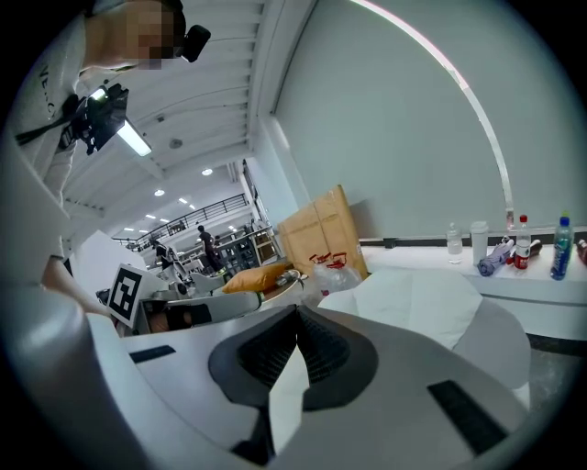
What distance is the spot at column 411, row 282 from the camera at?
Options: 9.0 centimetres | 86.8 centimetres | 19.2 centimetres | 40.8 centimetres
40.8 centimetres
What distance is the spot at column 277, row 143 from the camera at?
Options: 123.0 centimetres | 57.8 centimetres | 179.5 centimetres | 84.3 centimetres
179.5 centimetres
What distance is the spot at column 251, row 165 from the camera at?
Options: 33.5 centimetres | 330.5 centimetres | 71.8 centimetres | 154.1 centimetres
330.5 centimetres
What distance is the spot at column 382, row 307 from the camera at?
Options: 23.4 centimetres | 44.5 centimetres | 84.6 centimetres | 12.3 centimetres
44.5 centimetres
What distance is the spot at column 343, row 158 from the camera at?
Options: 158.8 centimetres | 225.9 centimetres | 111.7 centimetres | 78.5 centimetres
111.7 centimetres
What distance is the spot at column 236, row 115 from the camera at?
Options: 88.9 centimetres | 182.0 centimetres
182.0 centimetres
